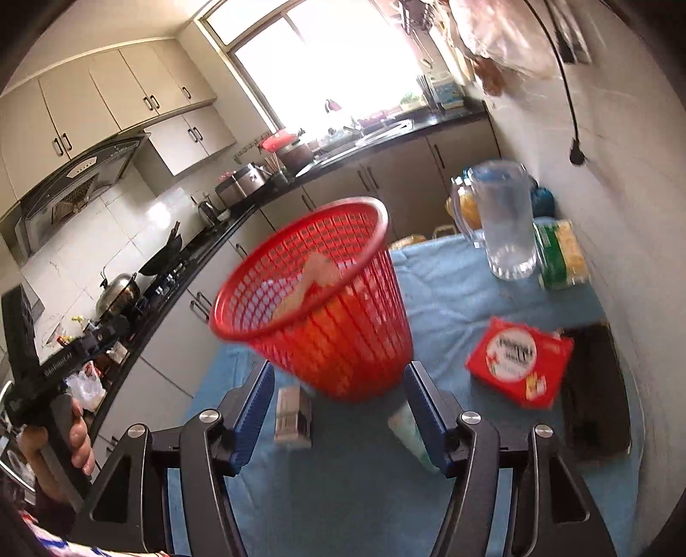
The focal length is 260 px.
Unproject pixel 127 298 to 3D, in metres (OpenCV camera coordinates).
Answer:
(-1.011, 0.073, 0.932)

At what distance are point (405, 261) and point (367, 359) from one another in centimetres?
27.2

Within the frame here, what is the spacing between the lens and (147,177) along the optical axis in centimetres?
132.7

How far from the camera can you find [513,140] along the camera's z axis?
2.423 feet

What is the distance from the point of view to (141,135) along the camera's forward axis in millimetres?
940

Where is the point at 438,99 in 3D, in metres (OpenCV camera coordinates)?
(0.572, -1.085, 1.246)

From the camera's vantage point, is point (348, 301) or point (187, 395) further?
point (187, 395)

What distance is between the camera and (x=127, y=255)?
3.948 ft

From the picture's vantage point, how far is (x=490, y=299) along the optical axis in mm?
319

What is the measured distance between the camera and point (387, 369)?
0.269m

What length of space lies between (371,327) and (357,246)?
0.123 metres

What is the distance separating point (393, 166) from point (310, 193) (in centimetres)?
49.3

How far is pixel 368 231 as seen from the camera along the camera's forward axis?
0.287m

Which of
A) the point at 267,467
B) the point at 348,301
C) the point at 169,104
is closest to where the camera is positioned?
the point at 348,301

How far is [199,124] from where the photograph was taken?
4.913 feet

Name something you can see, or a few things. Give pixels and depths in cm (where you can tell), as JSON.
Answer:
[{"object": "red packet", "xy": [519, 362], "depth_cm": 21.2}, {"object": "glass mug", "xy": [506, 223]}, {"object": "pale tube", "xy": [410, 437], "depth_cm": 22.2}, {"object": "green-and-yellow packet", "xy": [560, 255], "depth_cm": 26.0}]

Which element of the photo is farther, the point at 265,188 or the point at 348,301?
the point at 265,188

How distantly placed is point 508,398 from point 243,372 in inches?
16.91
